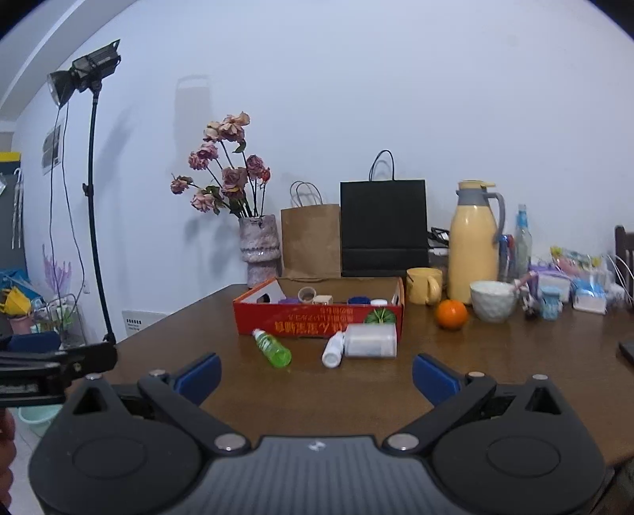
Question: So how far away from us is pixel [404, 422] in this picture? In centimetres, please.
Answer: Maybe 30.5 centimetres.

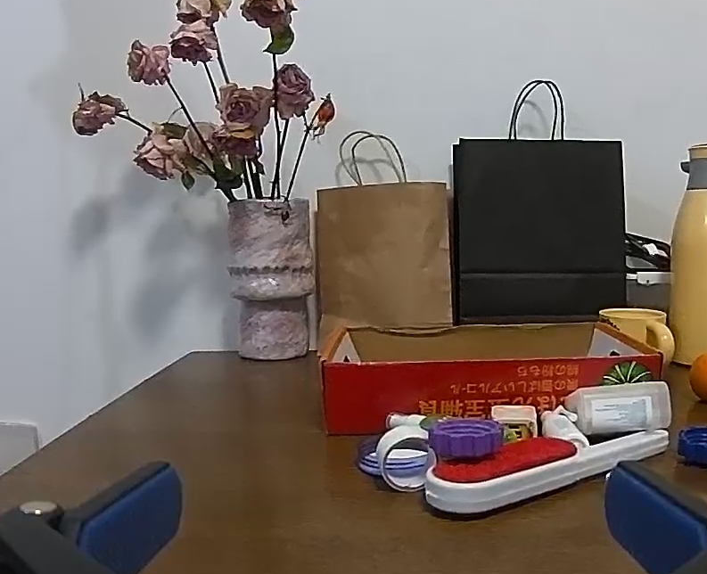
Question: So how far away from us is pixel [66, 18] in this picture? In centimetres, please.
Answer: Maybe 109.7 centimetres.

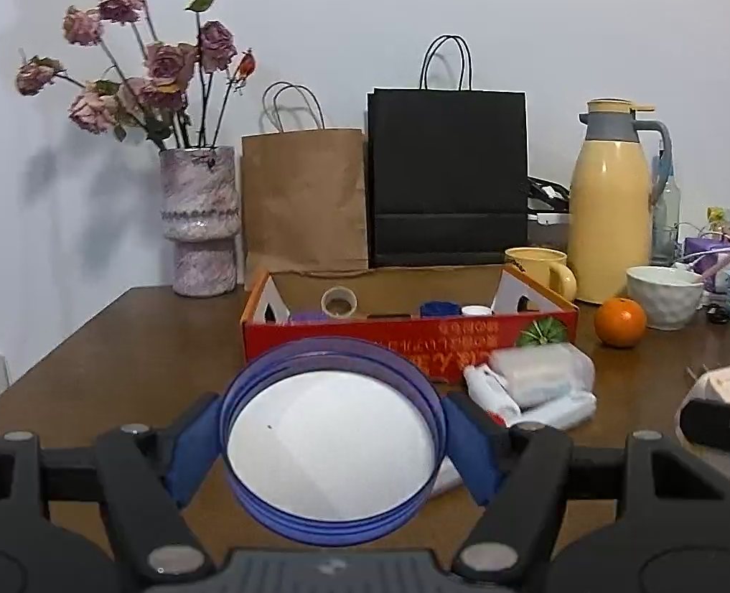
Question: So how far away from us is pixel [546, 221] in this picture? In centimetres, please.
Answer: Maybe 85.7 centimetres.

